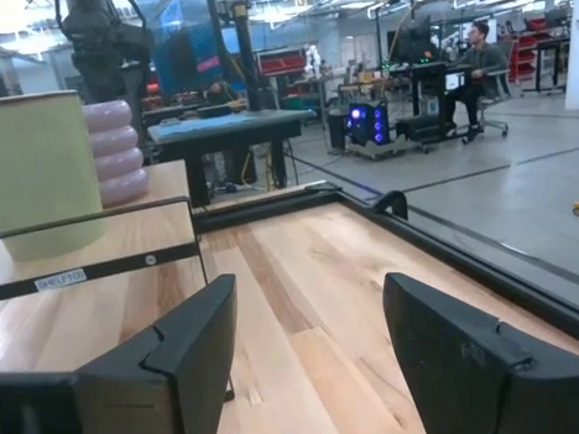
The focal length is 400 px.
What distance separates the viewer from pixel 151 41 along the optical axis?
59.7cm

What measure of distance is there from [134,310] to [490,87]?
5.292 m

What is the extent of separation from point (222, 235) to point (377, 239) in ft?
0.905

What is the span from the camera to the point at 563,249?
223.8 centimetres

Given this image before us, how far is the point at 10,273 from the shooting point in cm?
28.6

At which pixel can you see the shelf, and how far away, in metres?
(61, 280), 0.277 metres

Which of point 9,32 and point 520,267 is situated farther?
point 9,32

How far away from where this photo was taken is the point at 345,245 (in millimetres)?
608

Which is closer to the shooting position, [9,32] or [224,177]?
[224,177]

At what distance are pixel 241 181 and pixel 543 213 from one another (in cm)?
230.5

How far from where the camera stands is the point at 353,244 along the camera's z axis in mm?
609

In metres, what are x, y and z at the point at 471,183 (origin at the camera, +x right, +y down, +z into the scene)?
(1.550, -0.284, 3.483)

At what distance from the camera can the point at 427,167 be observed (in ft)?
13.390

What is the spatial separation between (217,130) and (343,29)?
14.876ft

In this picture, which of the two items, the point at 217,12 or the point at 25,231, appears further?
the point at 217,12

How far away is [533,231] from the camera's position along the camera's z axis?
98.10 inches

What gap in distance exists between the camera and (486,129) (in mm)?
5166

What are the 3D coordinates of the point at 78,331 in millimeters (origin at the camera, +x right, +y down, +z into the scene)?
(-256, 140, 473)
